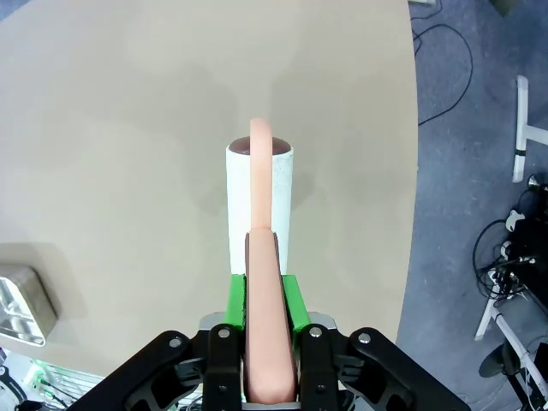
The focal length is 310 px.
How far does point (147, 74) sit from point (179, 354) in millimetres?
272

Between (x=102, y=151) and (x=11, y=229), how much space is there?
0.759ft

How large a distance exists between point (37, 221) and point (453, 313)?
170.1 centimetres

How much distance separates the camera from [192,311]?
0.370 metres

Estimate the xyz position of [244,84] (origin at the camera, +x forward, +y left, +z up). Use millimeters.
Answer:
(271, 28, 118)

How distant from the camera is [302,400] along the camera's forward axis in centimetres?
7.5

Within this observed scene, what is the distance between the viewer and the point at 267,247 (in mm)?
153

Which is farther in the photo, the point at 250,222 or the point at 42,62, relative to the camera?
the point at 42,62

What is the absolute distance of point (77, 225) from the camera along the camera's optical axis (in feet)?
1.100

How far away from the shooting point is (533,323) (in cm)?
137.5

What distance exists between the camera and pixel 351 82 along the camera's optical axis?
266 mm

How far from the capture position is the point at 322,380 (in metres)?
0.082

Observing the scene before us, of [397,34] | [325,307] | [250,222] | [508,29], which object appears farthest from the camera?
[508,29]

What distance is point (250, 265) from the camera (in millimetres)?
142

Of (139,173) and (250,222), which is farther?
(139,173)

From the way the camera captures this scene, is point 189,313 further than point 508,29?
No

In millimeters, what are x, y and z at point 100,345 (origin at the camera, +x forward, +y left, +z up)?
(413, 280, -216)

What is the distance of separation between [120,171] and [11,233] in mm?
247

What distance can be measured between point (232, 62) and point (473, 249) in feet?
4.594

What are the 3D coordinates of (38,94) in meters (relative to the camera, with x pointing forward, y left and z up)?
(0.276, 0.284, 0.140)

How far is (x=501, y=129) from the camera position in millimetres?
1031

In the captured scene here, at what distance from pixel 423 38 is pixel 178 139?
3.542 feet

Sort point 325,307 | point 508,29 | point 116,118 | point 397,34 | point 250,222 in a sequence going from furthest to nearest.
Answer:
point 508,29
point 325,307
point 116,118
point 397,34
point 250,222
